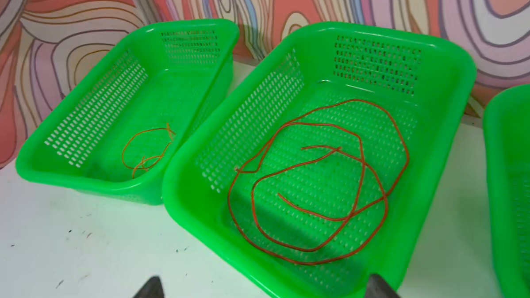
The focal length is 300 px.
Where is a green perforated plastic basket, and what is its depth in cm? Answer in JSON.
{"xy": [333, 63], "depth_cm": 52.3}
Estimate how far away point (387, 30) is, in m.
0.452
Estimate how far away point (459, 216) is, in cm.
34.8
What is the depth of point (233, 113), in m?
0.419
